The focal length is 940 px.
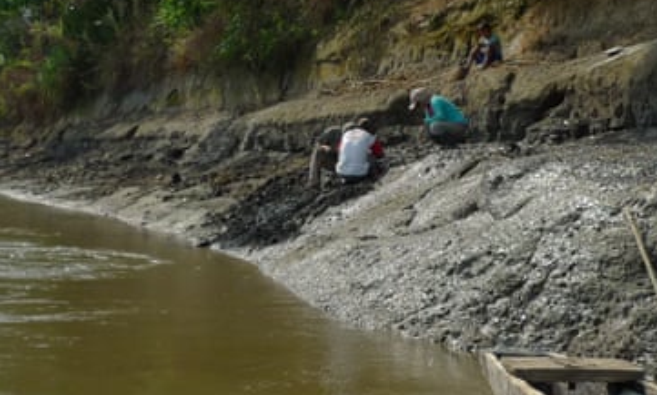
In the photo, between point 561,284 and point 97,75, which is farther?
point 97,75

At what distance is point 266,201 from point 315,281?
4.55 meters

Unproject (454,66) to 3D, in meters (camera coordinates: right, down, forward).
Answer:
(1.99, -2.07, 14.79)

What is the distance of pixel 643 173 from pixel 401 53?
9.13 metres

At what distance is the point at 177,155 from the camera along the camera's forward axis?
2052 centimetres

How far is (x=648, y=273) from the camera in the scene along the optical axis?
6.07 m

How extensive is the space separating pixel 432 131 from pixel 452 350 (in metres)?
5.99

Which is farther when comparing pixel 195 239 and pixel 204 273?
pixel 195 239

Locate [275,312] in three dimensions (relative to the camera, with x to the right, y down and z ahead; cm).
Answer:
(-45, 99, 827)

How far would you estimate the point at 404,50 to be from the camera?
1627cm

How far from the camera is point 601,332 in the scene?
6049 mm

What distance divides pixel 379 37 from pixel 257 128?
2.87 m

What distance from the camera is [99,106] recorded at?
28470 millimetres

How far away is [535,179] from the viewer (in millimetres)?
8559

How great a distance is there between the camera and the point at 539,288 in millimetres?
6745

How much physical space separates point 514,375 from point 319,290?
423 cm

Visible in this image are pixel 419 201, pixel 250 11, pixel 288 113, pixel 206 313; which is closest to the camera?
pixel 206 313

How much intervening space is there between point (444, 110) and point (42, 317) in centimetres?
616

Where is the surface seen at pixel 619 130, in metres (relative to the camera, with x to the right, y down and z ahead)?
(3.22, -0.74, 10.21)

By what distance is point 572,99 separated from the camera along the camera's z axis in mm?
11135

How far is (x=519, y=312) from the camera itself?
6.69 m

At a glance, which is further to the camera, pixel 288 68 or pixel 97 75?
pixel 97 75

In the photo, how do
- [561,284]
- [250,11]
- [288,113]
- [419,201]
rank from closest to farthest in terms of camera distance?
[561,284], [419,201], [288,113], [250,11]
